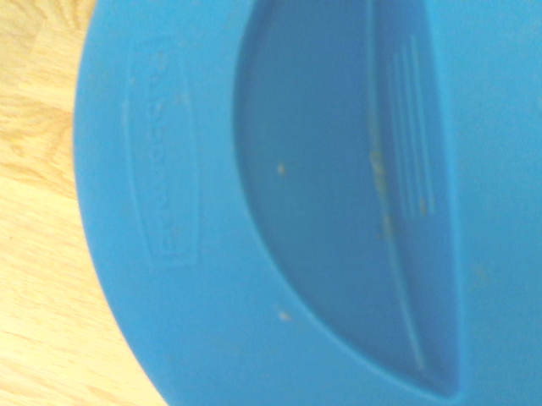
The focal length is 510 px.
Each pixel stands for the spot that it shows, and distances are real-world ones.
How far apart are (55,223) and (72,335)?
69 mm

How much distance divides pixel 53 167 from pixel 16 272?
0.069 meters

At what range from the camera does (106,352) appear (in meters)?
0.315

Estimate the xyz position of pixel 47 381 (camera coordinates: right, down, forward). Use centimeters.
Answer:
(-13.5, 11.1, 31.3)

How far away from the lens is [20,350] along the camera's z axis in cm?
31.4

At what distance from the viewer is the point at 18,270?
1.042 feet

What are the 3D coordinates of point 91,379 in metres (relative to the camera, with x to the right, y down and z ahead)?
(-0.109, 0.110, 0.314)

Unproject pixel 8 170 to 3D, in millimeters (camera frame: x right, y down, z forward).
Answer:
(-163, -17, 321)

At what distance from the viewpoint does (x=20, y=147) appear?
0.322 metres

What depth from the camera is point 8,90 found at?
32.4 centimetres

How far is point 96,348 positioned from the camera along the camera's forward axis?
31.5 cm

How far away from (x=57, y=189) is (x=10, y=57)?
0.289 ft

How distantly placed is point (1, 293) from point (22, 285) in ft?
0.045

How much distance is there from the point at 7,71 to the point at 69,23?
49 mm

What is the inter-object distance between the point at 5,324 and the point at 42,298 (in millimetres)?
27

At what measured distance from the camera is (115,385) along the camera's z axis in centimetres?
31.3

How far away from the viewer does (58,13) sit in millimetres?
326

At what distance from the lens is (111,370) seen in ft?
1.030
